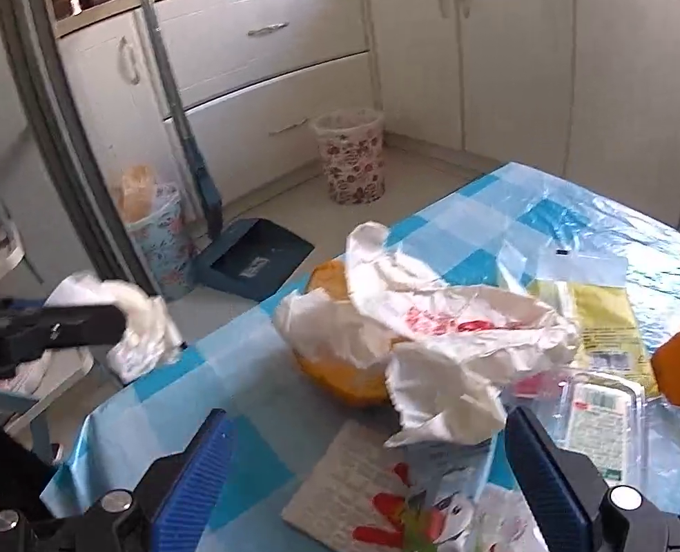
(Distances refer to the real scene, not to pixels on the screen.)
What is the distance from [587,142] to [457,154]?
47.4 centimetres

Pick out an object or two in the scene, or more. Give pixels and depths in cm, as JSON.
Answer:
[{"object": "snack wrapper", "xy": [440, 548], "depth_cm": 11.6}]

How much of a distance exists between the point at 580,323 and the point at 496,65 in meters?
1.066

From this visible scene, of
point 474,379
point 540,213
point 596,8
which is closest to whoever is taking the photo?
point 474,379

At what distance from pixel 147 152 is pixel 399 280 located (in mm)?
1011

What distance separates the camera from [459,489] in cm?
13.5

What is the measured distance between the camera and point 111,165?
97.0 centimetres

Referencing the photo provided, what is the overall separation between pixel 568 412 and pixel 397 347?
8.0 cm

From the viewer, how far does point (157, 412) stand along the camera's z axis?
25.0cm

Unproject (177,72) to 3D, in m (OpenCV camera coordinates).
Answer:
(-0.447, -0.554, 0.999)

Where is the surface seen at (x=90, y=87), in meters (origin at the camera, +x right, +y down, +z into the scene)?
(-0.629, -0.478, 0.851)

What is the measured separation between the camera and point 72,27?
0.744 metres

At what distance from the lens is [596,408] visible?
0.492 feet

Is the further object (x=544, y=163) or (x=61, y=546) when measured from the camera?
(x=544, y=163)

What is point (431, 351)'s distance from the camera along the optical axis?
0.566 ft

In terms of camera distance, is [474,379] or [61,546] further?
[474,379]

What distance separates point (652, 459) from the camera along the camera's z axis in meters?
0.171

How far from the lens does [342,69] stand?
1328 mm
